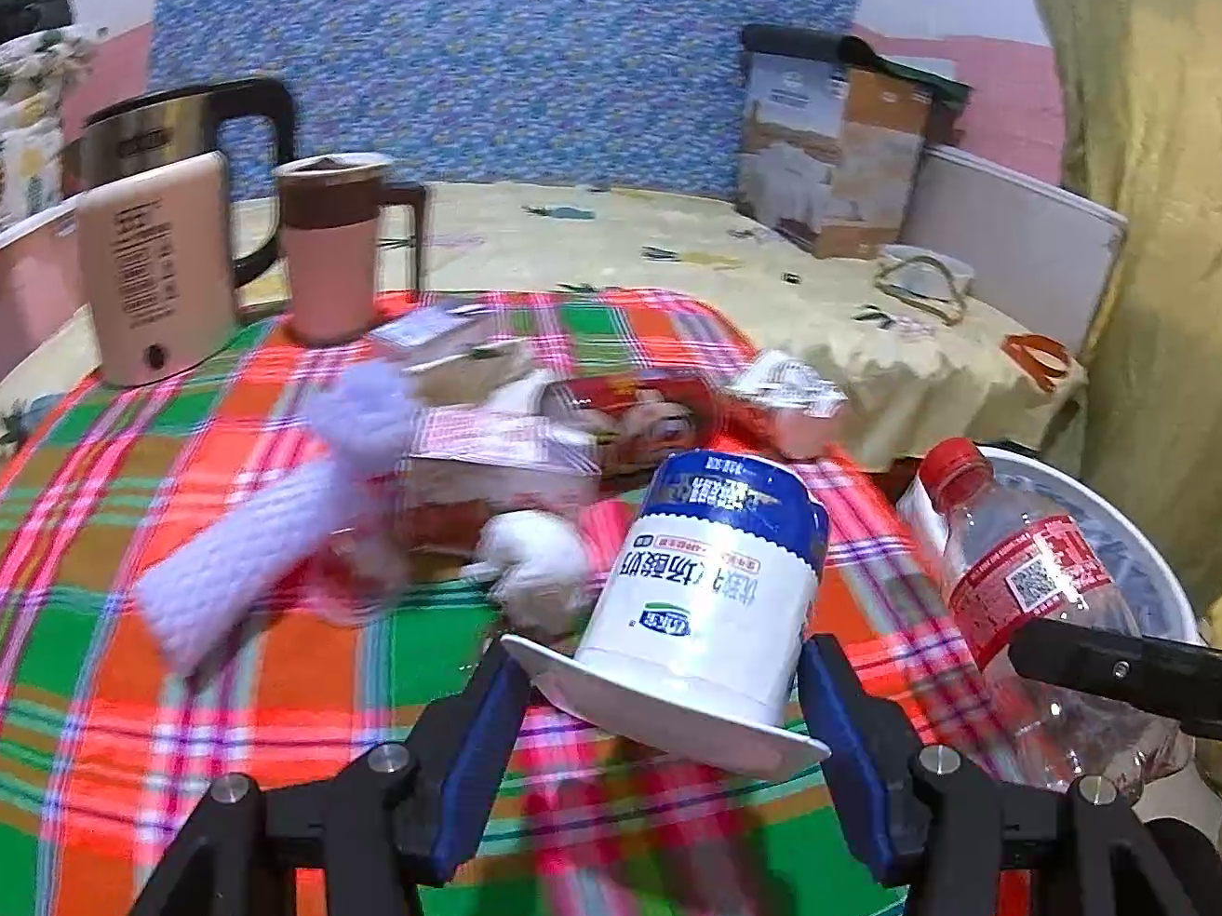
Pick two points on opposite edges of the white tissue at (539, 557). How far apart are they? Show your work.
Physical size ≈ 4.1 cm
Endpoints: (509, 619), (559, 517)
Size in the image = sqrt((559 - 509)^2 + (619 - 517)^2) = 114 px
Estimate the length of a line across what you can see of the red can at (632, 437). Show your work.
Physical size ≈ 4.9 cm
Endpoints: (624, 373), (638, 474)
Size in the image = sqrt((638 - 624)^2 + (474 - 373)^2) = 102 px
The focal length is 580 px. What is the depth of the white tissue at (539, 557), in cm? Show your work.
Distance from the camera = focal length * physical size / size in the image = 580 * 4.1 / 114 = 20.9 cm
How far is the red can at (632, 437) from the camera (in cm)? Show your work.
Distance from the camera = focal length * physical size / size in the image = 580 * 4.9 / 102 = 27.9 cm
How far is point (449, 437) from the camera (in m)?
0.204
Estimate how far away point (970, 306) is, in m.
1.097
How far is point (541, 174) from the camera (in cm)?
130.1
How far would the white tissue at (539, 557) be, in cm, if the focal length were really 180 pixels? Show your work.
Distance from the camera = focal length * physical size / size in the image = 180 * 4.1 / 114 = 6.5 cm
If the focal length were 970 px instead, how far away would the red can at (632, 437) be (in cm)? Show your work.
Distance from the camera = focal length * physical size / size in the image = 970 * 4.9 / 102 = 46.6 cm
